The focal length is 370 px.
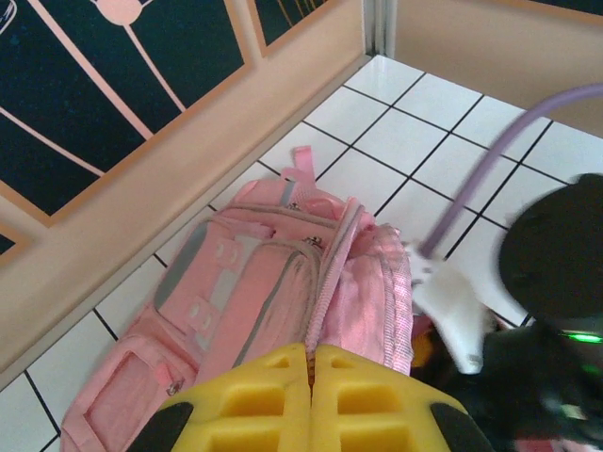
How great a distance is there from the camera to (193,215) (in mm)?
525

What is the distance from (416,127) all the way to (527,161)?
5.97 inches

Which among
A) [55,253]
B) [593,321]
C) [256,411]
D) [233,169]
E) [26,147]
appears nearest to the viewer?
[256,411]

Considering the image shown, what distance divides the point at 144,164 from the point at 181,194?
7.6cm

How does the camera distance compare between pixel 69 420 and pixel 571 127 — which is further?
pixel 571 127

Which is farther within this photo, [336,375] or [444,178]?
[444,178]

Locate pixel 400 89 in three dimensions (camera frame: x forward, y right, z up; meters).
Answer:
(0.589, 0.161, 0.220)

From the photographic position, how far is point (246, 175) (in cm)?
54.8

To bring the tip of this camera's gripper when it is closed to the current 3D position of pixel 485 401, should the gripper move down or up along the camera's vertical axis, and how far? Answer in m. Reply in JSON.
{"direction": "down", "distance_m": 0.058}

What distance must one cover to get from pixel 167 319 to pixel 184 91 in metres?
0.276

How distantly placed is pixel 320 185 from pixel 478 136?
9.05 inches

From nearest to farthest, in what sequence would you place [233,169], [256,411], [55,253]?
1. [256,411]
2. [55,253]
3. [233,169]

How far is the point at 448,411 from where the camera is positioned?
0.062 meters

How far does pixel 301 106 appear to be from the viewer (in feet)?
1.995

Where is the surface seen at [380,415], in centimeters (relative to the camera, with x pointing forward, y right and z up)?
(6.1, 1.3, -3.1)

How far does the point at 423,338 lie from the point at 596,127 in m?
0.473

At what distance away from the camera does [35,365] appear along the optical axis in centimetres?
44.6

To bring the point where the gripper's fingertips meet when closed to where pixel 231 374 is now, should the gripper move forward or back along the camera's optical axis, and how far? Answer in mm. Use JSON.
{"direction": "back", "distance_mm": 19}

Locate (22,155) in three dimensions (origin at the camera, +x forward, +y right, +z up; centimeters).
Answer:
(36.5, -27.5, 7.2)

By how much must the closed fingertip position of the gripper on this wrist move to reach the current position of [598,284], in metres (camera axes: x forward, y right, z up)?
(0.025, 0.095, 0.016)

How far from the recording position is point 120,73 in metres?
0.393

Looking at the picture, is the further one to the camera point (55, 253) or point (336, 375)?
point (55, 253)

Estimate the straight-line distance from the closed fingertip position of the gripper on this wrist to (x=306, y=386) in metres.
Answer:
0.024

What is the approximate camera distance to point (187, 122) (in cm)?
48.5

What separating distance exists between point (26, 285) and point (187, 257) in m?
0.187

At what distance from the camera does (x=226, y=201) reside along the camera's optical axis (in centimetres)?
52.8

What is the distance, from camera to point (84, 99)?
0.380m
